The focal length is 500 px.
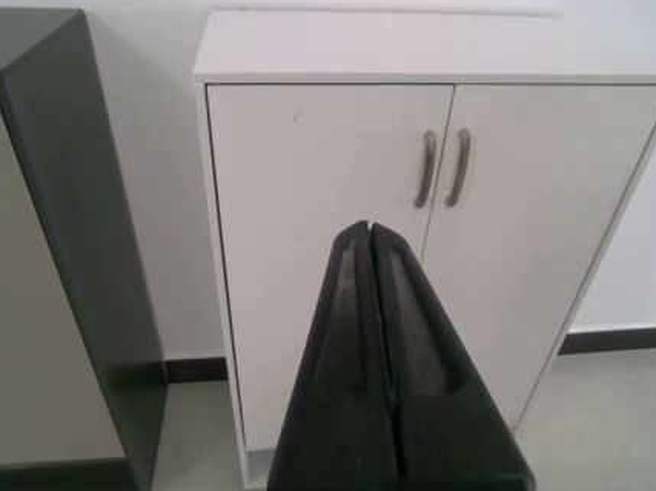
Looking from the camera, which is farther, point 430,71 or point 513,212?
point 513,212

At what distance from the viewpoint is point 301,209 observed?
24.21 inches

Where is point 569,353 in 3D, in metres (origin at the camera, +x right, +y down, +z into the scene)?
(0.642, 0.288, 1.317)

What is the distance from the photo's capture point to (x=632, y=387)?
1265 mm

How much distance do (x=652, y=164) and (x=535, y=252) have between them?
46.6 cm

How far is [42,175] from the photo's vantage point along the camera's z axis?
1.889 feet

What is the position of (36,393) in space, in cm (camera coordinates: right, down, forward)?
(-43.9, 22.3, 74.5)

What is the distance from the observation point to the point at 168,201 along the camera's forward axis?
3.038ft

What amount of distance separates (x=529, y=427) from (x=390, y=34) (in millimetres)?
942

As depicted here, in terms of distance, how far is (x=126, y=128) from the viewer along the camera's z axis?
0.839 meters

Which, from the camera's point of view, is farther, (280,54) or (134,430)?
(134,430)

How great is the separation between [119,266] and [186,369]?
397 mm

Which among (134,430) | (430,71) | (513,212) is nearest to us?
(430,71)

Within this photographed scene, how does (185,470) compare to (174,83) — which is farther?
(185,470)

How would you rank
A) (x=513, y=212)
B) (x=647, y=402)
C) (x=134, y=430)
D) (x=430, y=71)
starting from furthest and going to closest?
(x=647, y=402), (x=134, y=430), (x=513, y=212), (x=430, y=71)

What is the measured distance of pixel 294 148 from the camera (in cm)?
56.7

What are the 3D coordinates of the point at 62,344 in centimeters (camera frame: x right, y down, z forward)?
(-37.2, 13.9, 69.6)

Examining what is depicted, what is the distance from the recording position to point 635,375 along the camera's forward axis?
1293 millimetres

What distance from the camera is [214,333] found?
1.134m

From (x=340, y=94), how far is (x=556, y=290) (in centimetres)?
51.5

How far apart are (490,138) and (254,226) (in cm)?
31.0

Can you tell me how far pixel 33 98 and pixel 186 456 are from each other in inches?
30.51

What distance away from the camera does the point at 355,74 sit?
53.2cm
